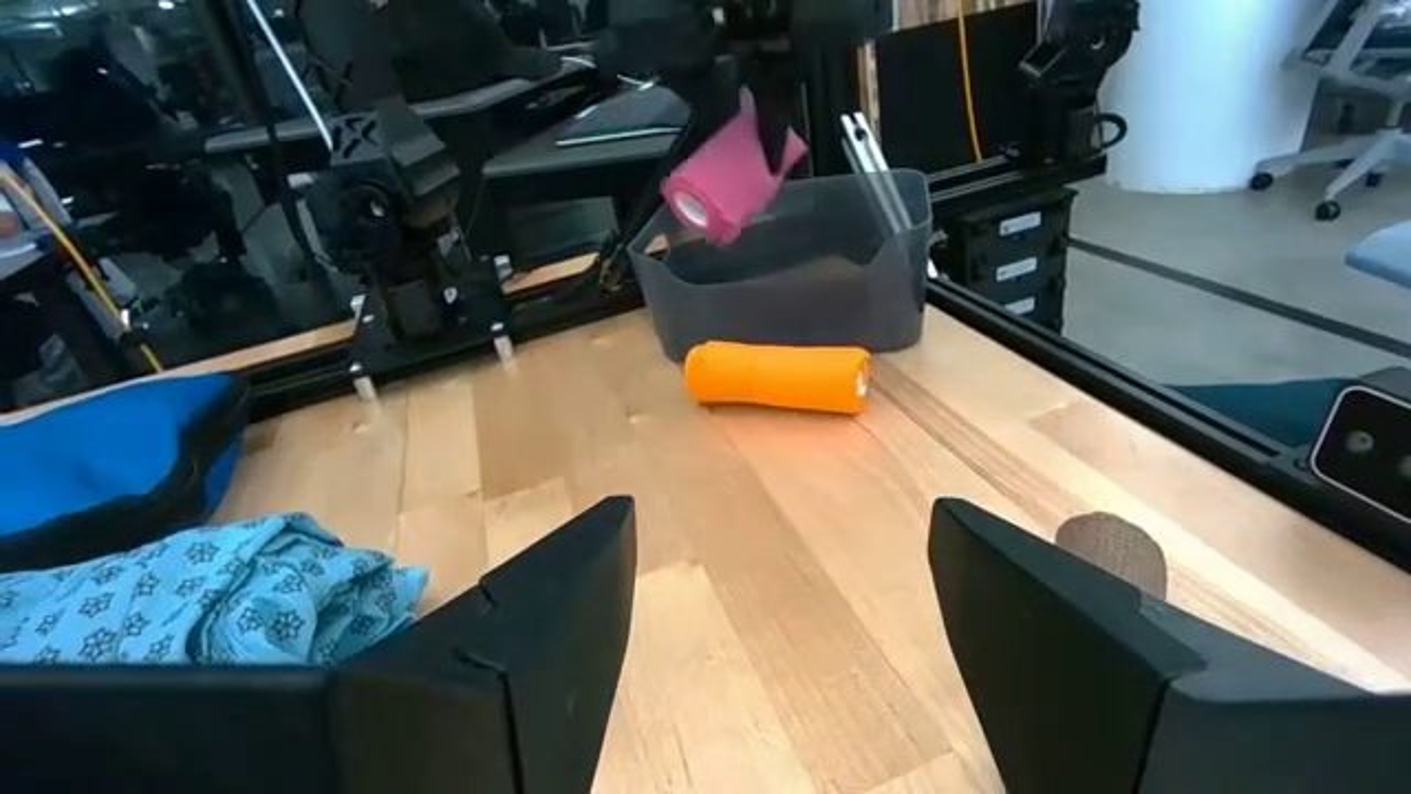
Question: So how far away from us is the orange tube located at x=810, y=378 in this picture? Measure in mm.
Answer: Close to 423 mm.

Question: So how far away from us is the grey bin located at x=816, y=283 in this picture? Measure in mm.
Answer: Close to 458 mm.

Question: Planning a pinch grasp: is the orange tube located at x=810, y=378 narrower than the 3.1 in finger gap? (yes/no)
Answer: Yes

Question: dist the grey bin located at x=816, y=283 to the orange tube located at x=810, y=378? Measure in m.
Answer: It comes to 0.072 m.

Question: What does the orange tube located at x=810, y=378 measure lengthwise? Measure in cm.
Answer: Probably 11.4 cm.

